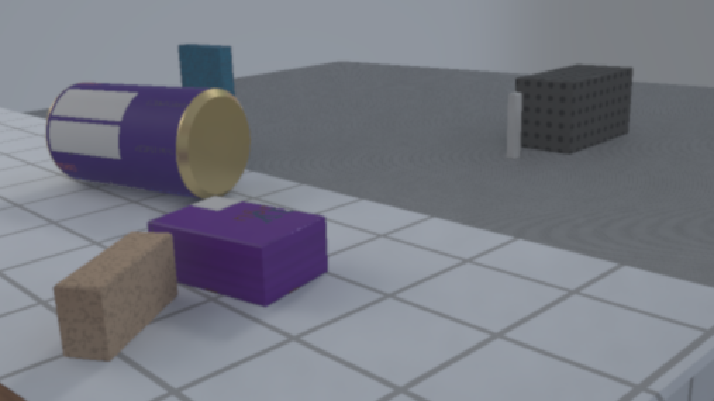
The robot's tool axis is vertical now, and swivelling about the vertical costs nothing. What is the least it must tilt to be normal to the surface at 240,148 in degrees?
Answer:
90
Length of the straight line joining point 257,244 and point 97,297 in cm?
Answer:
6.8
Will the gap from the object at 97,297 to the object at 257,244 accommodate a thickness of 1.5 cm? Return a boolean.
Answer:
false
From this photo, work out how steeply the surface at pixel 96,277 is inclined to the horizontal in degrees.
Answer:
0
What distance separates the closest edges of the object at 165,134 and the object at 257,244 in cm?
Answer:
6.5
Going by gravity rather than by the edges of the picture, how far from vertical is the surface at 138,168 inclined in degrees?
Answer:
18
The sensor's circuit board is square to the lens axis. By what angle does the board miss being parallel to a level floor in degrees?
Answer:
73
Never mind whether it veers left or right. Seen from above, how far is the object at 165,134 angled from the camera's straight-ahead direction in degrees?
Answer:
60
